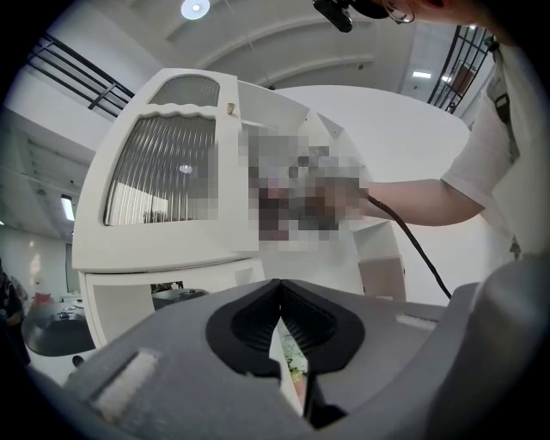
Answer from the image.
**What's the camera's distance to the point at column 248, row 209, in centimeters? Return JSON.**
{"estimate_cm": 20.1}

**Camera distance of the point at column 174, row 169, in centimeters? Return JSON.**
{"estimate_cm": 17.4}

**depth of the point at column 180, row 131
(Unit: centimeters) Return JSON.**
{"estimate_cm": 19.6}

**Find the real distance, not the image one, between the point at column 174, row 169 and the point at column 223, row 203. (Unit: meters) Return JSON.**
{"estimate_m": 0.106}

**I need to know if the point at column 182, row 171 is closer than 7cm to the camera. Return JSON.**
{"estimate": false}

